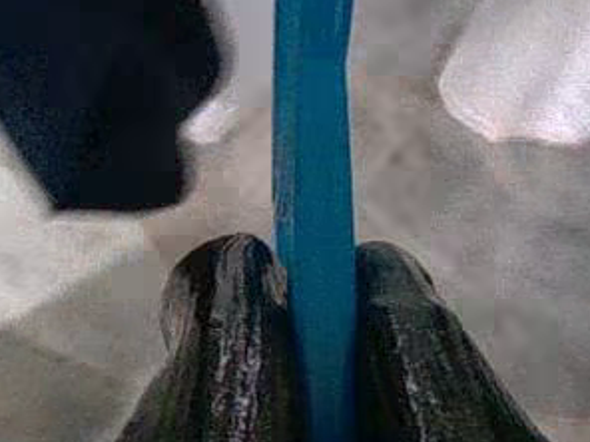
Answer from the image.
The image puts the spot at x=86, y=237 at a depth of 28.0 in.
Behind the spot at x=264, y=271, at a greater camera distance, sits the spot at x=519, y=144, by 29.5 in.
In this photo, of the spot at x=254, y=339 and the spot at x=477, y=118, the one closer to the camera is the spot at x=254, y=339.
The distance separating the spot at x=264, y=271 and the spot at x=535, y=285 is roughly 28.6 in.
